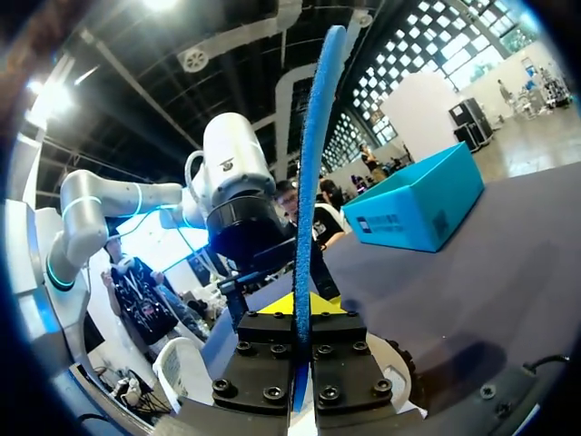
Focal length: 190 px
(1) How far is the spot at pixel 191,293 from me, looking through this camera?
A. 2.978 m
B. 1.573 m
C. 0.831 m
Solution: A
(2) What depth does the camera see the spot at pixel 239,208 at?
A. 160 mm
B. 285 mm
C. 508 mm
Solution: A
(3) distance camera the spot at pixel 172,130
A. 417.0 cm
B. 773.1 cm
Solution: A
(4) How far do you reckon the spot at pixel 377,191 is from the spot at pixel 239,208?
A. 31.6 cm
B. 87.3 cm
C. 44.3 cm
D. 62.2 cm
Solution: D
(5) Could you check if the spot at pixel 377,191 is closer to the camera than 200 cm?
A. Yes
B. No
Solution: A
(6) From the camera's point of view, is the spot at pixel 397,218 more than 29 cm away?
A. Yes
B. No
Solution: A
